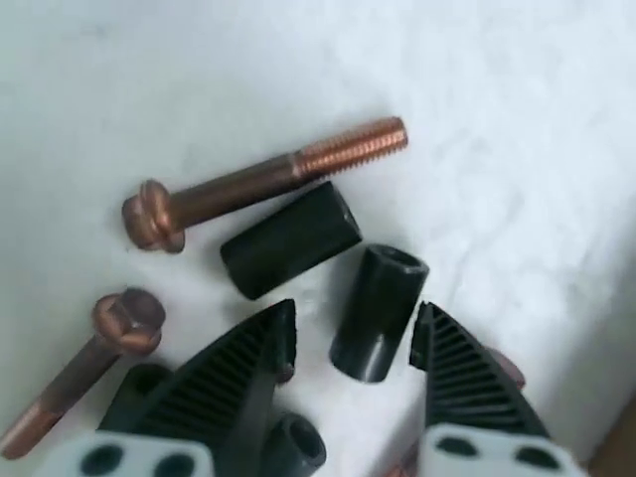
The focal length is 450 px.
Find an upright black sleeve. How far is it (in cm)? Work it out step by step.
Location: (378, 314)
Opposite edges: (353, 378), (401, 250)
Apparent size = √((401 - 353)² + (378 - 250)²) = 137 px
Actual size ≈ 3.7 cm
Depth = focal length × actual size / apparent size = 450 × 3.7 / 137 = 12.2 cm
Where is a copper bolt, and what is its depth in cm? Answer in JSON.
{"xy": [263, 184], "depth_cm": 11.4}
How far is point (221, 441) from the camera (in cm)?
7.9
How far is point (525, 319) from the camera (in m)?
0.131
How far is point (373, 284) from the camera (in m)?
0.116
